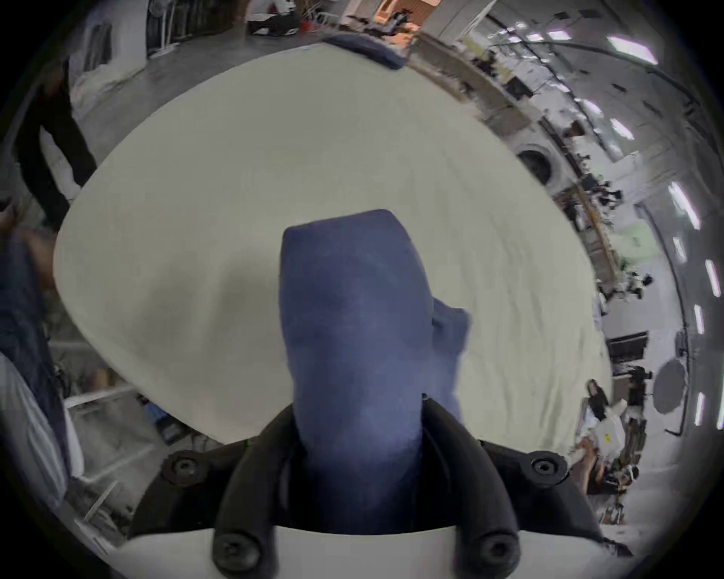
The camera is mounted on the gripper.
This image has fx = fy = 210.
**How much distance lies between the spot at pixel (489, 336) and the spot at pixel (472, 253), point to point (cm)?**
13.7cm

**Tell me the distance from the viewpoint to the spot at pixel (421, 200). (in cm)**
29.7cm

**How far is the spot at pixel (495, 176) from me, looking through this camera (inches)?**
18.5in

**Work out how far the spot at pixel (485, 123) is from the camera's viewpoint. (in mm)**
1167mm

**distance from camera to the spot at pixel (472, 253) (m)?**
0.318m

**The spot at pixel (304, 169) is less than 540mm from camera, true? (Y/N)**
Y

